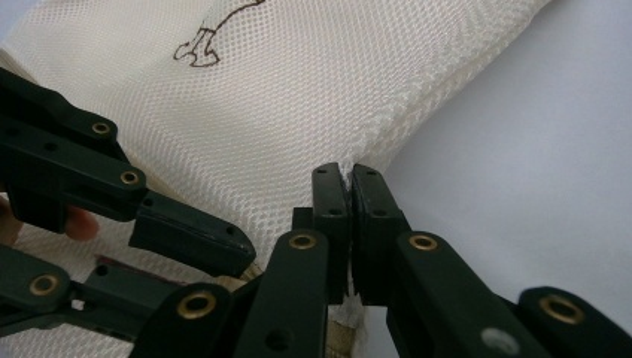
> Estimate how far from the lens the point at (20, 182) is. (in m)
Around 0.104 m.
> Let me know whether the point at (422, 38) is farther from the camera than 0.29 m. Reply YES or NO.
NO.
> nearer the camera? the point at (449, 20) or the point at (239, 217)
The point at (239, 217).
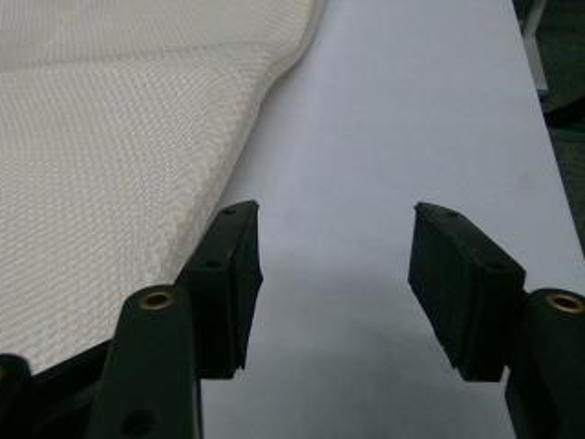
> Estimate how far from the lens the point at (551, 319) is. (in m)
Around 0.062 m.
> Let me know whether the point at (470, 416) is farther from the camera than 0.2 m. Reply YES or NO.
NO.
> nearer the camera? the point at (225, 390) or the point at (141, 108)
The point at (225, 390).
